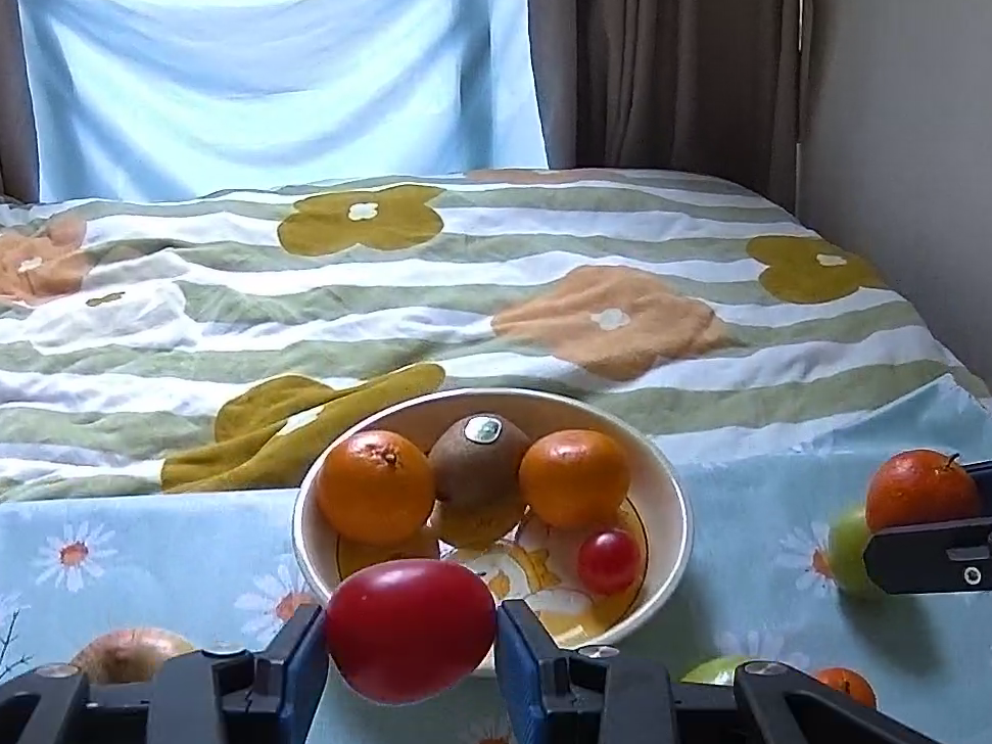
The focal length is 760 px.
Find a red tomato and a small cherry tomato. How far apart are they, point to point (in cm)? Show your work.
Red tomato: pixel (411, 629), depth: about 13.7 cm
Small cherry tomato: pixel (607, 562), depth: about 35.2 cm
Difference in the image plane: about 9.4 cm
Depth difference = 35.2 - 13.7 = 21.5 cm
Straight-line distance = sqrt(difference in the image plane^2 + depth difference^2) = sqrt(9.4^2 + 21.5^2) = 23.5 cm
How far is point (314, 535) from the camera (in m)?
0.378
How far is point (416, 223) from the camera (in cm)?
114.0
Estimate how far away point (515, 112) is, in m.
1.545
